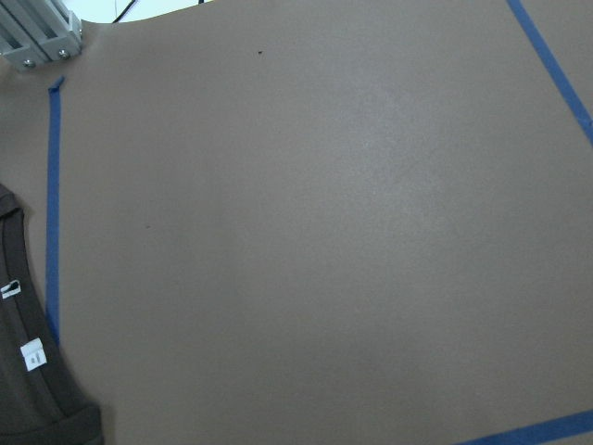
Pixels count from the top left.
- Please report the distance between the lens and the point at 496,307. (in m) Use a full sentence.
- From the viewpoint of this photo, the point at 496,307 is 0.265m away.
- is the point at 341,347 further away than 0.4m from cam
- no
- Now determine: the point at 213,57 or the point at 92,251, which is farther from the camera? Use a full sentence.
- Between the point at 213,57 and the point at 92,251, the greater distance from the camera belongs to the point at 213,57.
